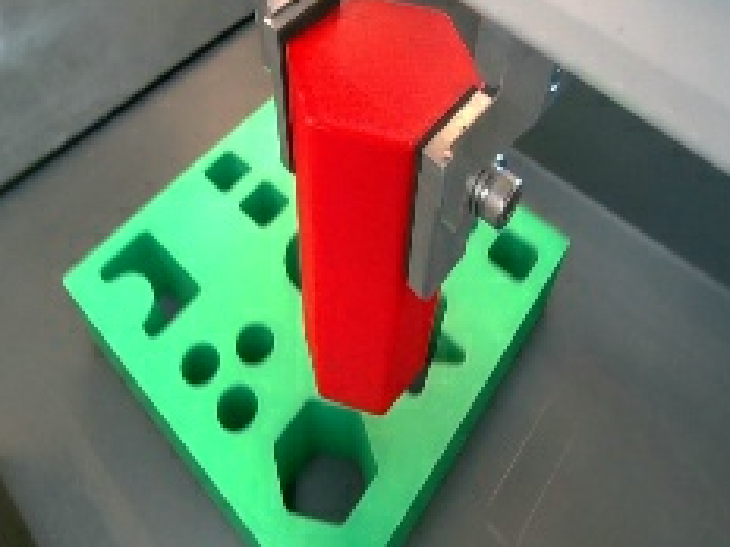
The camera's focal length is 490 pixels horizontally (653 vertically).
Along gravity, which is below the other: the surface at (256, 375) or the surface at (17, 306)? the surface at (17, 306)
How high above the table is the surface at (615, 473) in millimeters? 0 mm
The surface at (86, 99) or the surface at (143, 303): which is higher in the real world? the surface at (143, 303)
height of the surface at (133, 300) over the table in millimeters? 48 mm
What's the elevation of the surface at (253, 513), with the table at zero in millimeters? 49 mm
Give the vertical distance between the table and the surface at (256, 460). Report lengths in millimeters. 49 mm
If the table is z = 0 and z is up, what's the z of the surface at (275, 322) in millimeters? 49 mm
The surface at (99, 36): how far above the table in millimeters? 40 mm
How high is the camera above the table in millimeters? 284 mm
